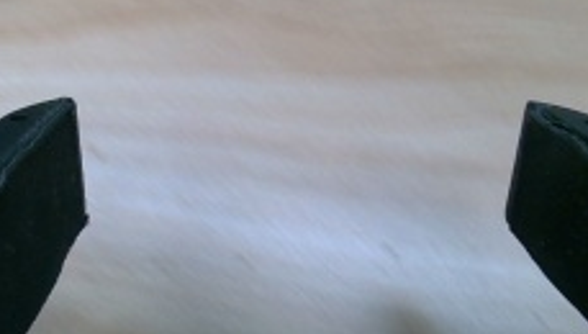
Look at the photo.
Along the viewing direction, how far away is the surface at column 545, row 232? Measure in centimeters.

9.3cm

Along the viewing direction, how far away is the surface at column 406, row 93? Measure in centimeters.

15.3cm

Along the viewing direction, how far away is the surface at column 473, row 106? Measure in centimeters.

15.3cm

Along the viewing direction, how far away is the surface at column 8, row 62? Measure in centimeters.

14.7cm

Along the viewing direction, how far away is the surface at column 376, row 178? Measure in centimeters.

14.0cm

Along the viewing direction, how far away is the surface at column 368, row 52? Measure in centimeters.

15.9cm

How far off is the surface at column 368, row 52 from the surface at column 545, row 232? Measure in centimeters.

8.1cm

